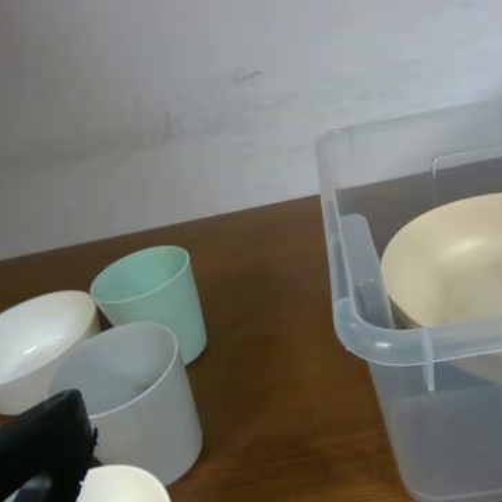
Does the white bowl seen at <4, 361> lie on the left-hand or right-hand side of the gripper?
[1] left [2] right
1
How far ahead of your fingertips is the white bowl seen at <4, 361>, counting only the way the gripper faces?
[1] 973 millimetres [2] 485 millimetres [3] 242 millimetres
3
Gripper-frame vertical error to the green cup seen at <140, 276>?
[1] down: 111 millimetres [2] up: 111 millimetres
1
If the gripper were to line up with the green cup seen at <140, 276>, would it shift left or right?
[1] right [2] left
2
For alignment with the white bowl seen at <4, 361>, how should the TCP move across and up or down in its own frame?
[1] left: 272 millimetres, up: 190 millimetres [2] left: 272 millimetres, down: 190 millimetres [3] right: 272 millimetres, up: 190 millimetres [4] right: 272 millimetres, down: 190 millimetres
2
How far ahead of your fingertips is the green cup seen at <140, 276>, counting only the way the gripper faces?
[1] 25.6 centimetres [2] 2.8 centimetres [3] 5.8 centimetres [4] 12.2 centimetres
1
